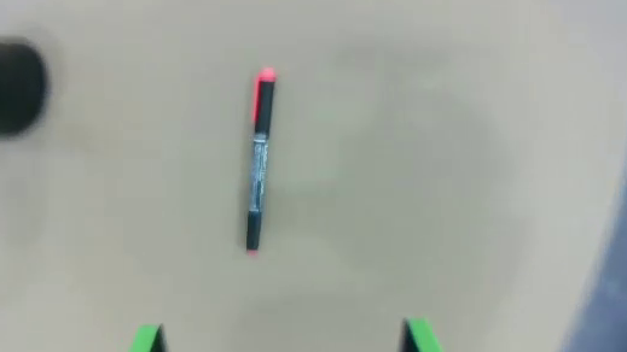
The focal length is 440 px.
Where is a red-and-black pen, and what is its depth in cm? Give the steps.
Position in the image: (257, 162)
Opposite edges: (249, 251), (266, 67)
Size in pixels = sqrt((266 - 249)^2 + (251 - 67)^2) = 185 px
Real size ≈ 13.7 cm
Distance from the camera = focal length * real size / size in pixels = 440 * 13.7 / 185 = 32.6 cm
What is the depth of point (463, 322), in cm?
35.5
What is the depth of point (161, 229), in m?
0.334
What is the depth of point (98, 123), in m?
0.314
